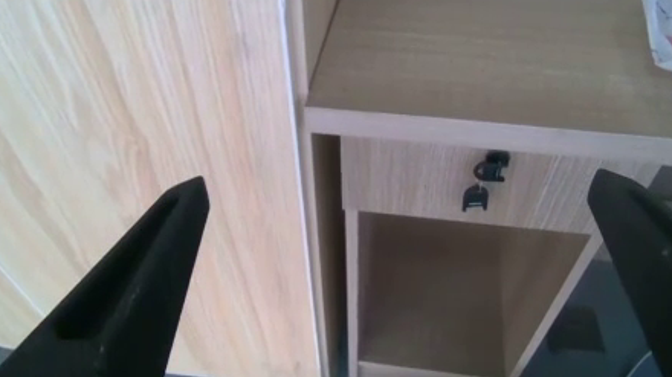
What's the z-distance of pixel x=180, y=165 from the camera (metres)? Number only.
0.521
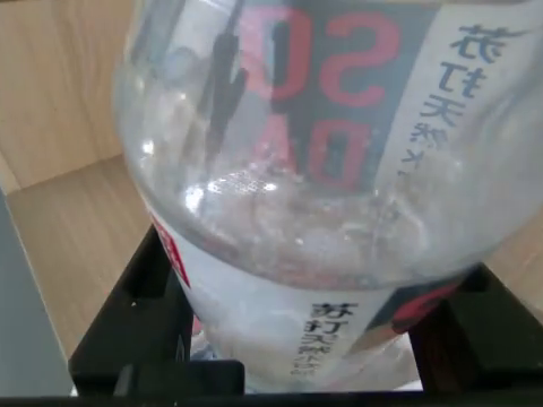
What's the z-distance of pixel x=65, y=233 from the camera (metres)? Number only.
0.490
